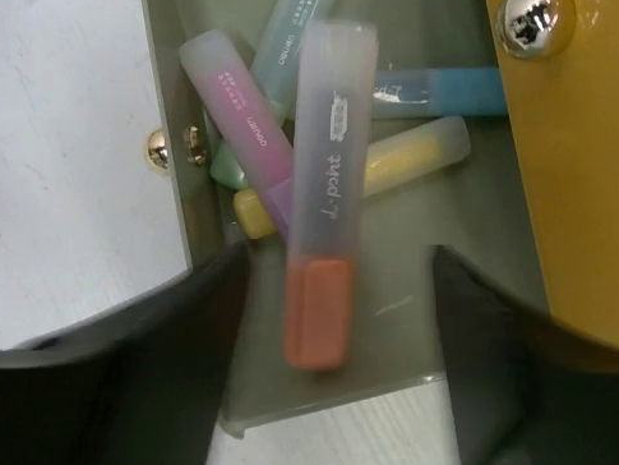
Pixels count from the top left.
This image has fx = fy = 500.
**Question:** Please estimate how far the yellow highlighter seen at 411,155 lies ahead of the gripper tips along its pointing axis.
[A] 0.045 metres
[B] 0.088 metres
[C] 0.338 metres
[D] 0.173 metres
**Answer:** B

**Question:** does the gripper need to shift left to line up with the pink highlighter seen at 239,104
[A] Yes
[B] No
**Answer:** A

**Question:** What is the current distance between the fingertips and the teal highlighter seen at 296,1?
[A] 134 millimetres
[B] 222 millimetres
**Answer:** A

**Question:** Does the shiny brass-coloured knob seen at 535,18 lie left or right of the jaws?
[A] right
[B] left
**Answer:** A

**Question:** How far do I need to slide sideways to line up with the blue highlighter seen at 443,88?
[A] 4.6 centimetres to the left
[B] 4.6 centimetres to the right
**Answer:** B

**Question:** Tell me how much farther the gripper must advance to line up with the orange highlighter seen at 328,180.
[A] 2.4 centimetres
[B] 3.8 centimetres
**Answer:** A

